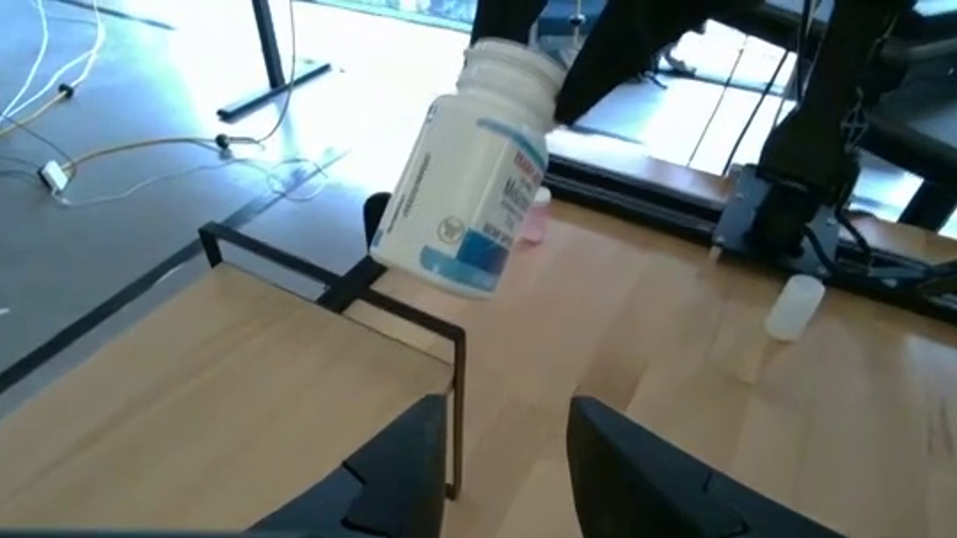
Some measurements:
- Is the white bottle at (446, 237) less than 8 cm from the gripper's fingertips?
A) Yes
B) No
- B) No
